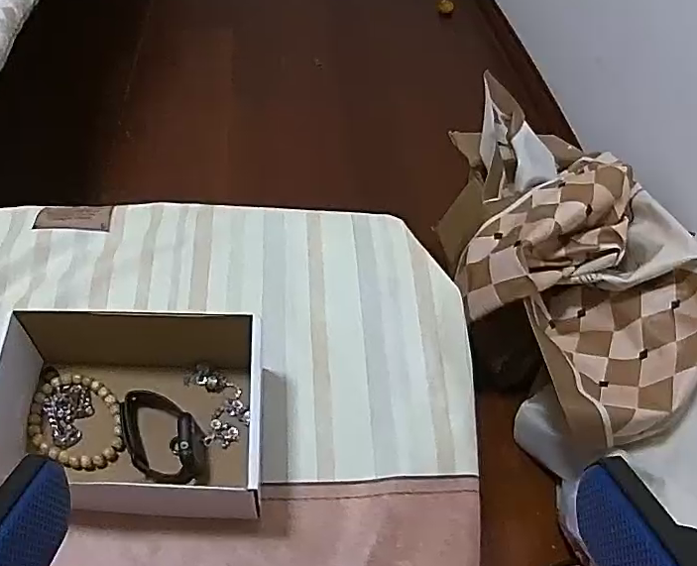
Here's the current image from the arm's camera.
Give me the range from the camera to the spot at pixel (x=468, y=8).
(A) 316 cm (B) 93 cm (C) 51 cm (D) 172 cm
D
I want to know how far the spot at pixel (x=174, y=564) is from the camera.
(A) 17 cm (B) 4 cm (C) 8 cm (D) 36 cm
D
quick q: the spot at pixel (x=662, y=359) farther from cam than the spot at pixel (x=10, y=468)?
(A) No (B) Yes
B
What is the distance between the spot at pixel (x=468, y=8) and the spot at pixel (x=662, y=359), measured point to point?
(A) 137 cm (B) 225 cm (C) 83 cm
A
Tell me the distance between the camera and the spot at pixel (x=581, y=462).
(A) 77 cm (B) 145 cm
A
As seen in the photo, which lies farther from the camera: the spot at pixel (x=558, y=518) or the spot at pixel (x=448, y=54)?
(A) the spot at pixel (x=558, y=518) (B) the spot at pixel (x=448, y=54)
B
What's the as-the-crow-flies distance from the spot at pixel (x=581, y=462) to the spot at pixel (x=174, y=564)?
(A) 61 cm (B) 43 cm (C) 30 cm (D) 22 cm
A
Distance between the spot at pixel (x=448, y=54) and the spot at pixel (x=10, y=468) please
(A) 149 cm (B) 211 cm
A
